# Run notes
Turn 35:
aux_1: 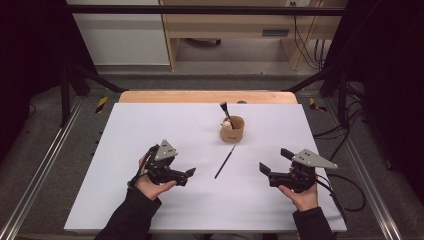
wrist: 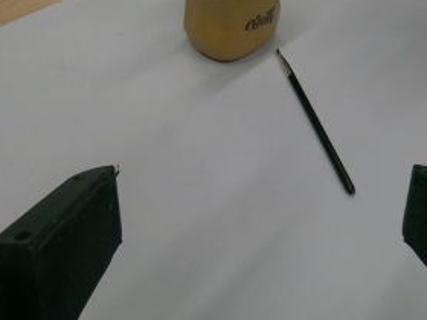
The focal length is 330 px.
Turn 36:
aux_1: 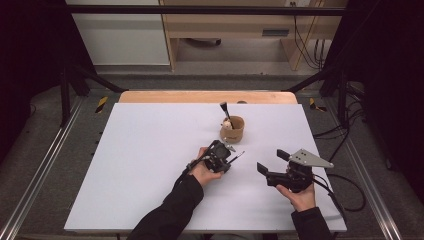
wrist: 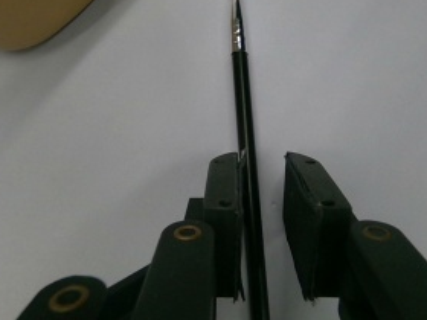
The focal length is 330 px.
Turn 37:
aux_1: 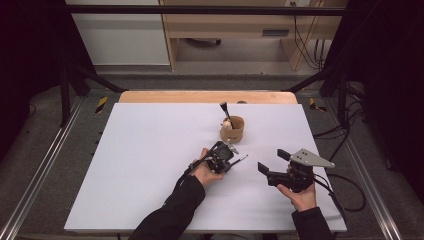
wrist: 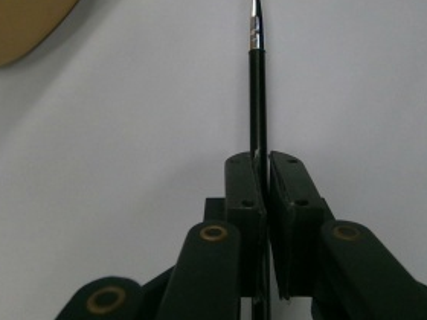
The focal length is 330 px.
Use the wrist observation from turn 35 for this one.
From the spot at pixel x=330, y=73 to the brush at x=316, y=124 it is 0.063 metres.
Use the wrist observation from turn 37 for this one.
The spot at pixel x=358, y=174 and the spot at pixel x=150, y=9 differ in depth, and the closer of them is the spot at pixel x=358, y=174.
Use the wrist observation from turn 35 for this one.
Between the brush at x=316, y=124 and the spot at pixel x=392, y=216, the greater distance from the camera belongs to the brush at x=316, y=124.
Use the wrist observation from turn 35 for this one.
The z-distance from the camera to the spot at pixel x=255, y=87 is 0.270 metres.
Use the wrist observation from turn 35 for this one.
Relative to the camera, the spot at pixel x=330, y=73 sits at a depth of 0.276 metres.
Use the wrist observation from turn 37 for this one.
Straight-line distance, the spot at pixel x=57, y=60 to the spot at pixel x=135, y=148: 0.050 metres.
